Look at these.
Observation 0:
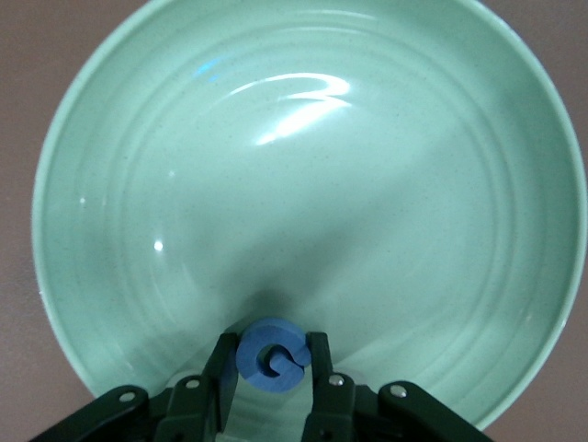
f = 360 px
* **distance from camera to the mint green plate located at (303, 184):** 145mm
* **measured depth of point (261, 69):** 133mm
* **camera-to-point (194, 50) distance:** 124mm
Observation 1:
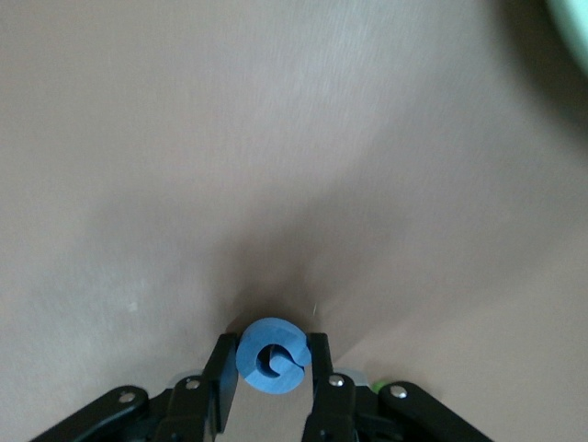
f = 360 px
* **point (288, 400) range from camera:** 165mm
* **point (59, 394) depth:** 160mm
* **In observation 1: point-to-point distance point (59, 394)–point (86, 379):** 15mm
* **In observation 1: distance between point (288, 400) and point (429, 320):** 74mm
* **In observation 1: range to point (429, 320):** 160mm
